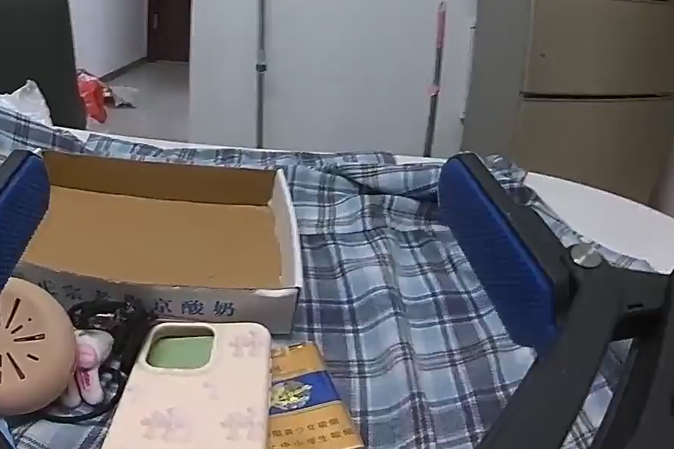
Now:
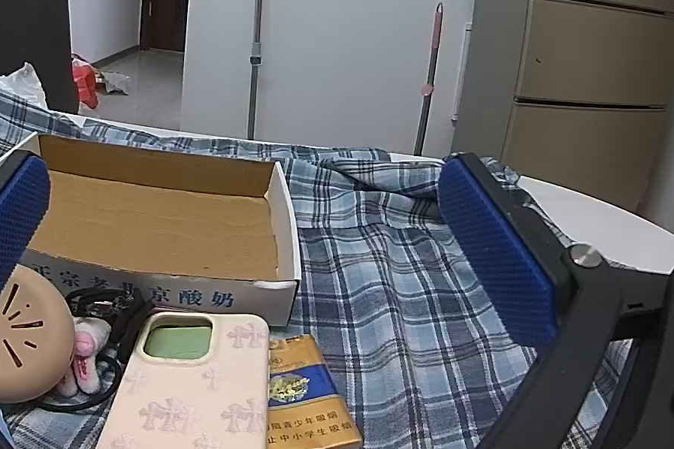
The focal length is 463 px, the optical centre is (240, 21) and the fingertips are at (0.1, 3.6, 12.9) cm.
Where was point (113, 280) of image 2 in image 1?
[114, 292]
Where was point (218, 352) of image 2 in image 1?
[219, 361]
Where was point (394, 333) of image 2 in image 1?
[399, 337]
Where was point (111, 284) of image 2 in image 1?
[113, 296]
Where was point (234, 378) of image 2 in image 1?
[235, 387]
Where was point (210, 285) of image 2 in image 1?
[212, 295]
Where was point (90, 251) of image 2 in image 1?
[92, 264]
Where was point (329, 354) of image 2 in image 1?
[333, 360]
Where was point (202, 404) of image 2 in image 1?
[203, 413]
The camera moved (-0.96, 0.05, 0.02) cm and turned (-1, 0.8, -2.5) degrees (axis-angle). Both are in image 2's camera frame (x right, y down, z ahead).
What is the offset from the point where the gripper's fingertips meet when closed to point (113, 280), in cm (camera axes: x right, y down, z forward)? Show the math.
In image 1: (114, 292)
Lens distortion: too large to triangulate
Estimated depth ≈ 23.5 cm
Right of the camera ≈ -7.5 cm
Down from the camera ≈ 15.3 cm
From the fingertips = (right, down, depth) - fingertips = (-7.5, 15.3, 23.5) - (0.1, 3.6, 12.9) = (-7.6, 11.7, 10.6) cm
Would the fingertips close on that exact spot? no
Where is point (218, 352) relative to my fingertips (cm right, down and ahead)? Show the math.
In image 1: (219, 361)
Lens distortion: too large to triangulate
Estimated depth ≈ 19.5 cm
Right of the camera ≈ -1.2 cm
Down from the camera ≈ 17.2 cm
From the fingertips = (right, down, depth) - fingertips = (-1.2, 17.2, 19.5) - (0.1, 3.6, 12.9) = (-1.3, 13.6, 6.6) cm
Would the fingertips close on that exact spot? no
